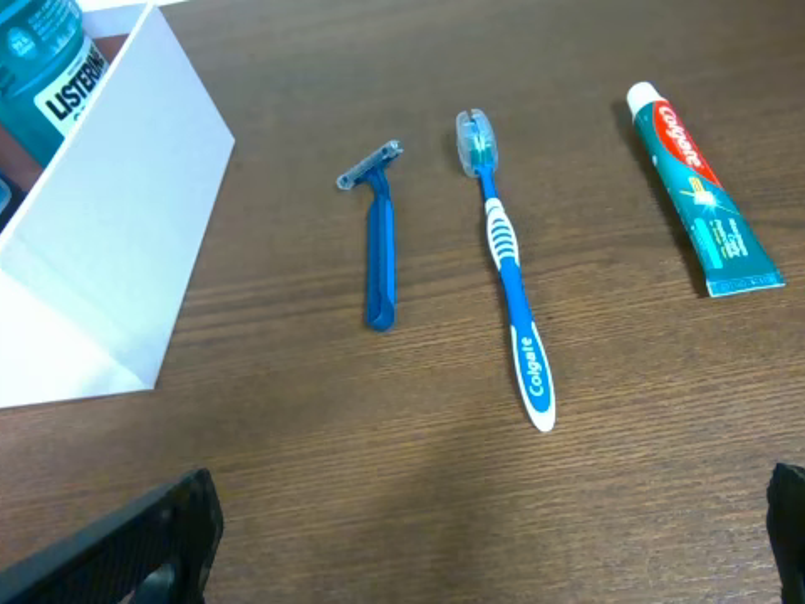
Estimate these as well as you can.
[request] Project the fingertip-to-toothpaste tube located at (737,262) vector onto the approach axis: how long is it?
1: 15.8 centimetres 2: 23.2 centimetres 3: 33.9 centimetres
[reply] 1
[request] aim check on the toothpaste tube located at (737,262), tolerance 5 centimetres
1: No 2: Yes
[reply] 1
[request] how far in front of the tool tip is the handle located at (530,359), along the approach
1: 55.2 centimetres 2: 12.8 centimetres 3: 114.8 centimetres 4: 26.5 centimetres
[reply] 2
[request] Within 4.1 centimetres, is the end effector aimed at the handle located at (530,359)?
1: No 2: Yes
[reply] 1
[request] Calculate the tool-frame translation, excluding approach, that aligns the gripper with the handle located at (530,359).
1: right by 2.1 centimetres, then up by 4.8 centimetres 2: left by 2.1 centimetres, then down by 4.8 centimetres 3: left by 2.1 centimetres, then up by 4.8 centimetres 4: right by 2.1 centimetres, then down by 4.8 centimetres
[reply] 4
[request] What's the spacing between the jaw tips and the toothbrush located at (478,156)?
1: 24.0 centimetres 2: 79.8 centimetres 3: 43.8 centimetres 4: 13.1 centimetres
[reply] 1
